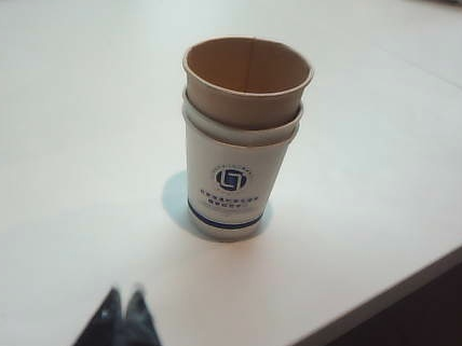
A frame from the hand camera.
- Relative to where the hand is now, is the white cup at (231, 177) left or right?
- right
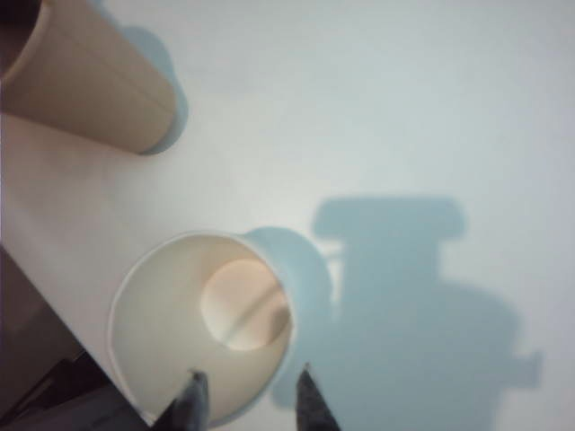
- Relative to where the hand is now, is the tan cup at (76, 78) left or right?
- left
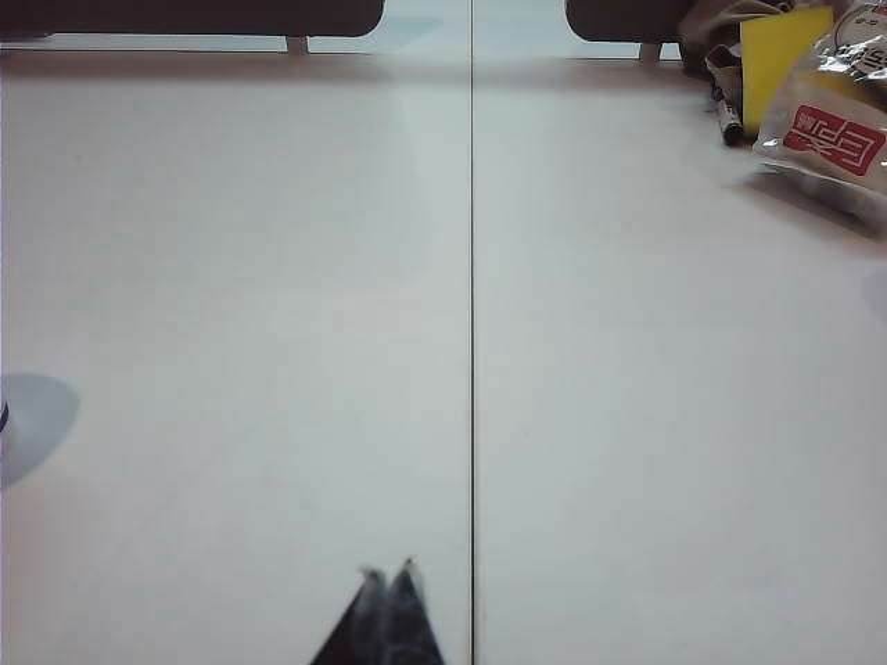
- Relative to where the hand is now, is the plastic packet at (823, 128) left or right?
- right
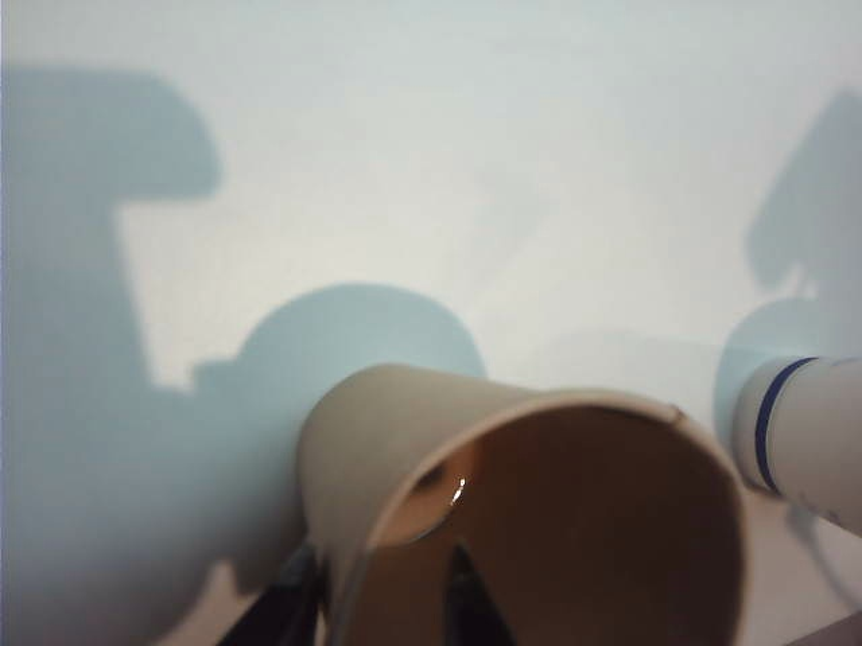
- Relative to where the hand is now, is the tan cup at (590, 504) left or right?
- right
